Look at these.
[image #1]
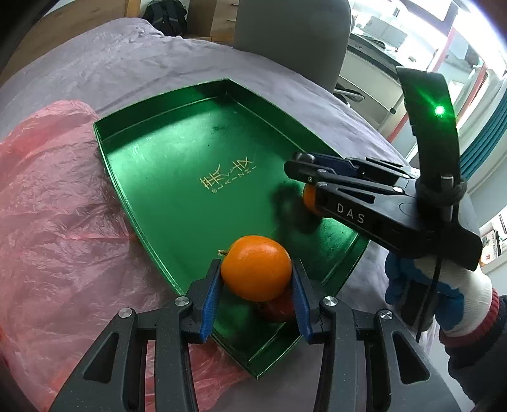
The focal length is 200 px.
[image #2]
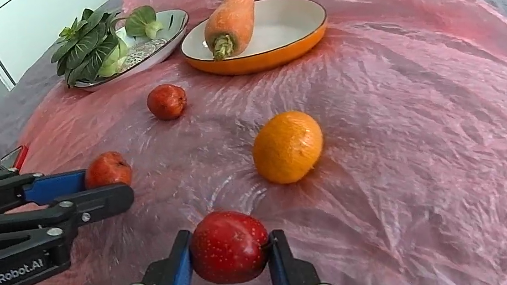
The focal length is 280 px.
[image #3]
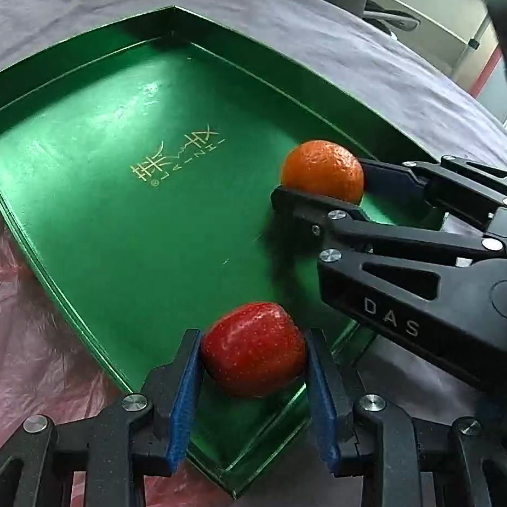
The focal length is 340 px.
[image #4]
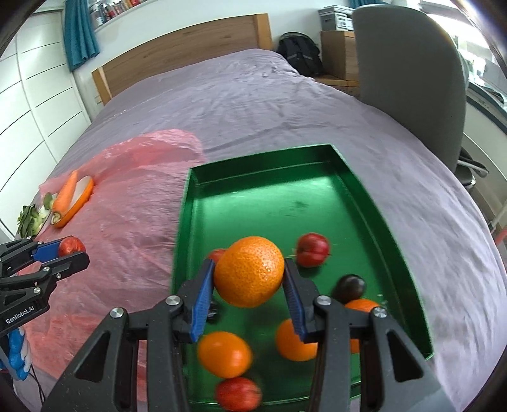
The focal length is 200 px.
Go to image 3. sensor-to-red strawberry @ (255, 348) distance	104 mm
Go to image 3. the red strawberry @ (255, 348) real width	33 mm
